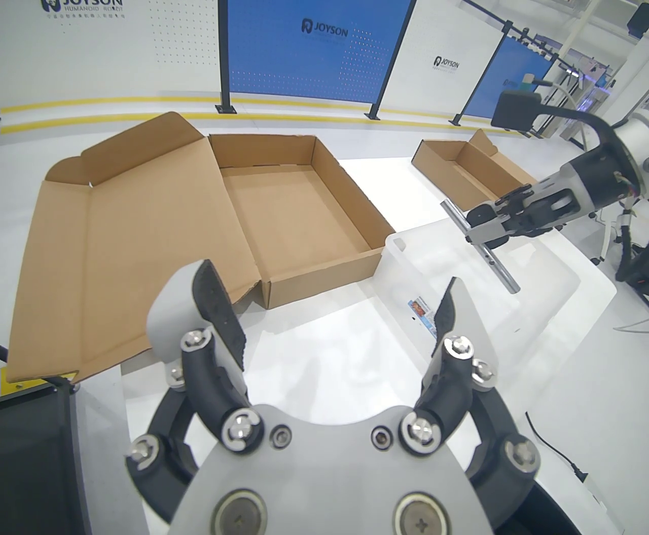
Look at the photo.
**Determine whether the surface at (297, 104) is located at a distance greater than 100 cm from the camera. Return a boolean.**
true

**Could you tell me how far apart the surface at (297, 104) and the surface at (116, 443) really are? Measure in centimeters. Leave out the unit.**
245.6

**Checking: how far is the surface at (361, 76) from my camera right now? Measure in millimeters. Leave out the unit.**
2111

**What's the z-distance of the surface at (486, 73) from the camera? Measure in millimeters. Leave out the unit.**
2618

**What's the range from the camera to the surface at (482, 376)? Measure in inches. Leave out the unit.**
3.1

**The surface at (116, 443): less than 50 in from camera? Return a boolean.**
true

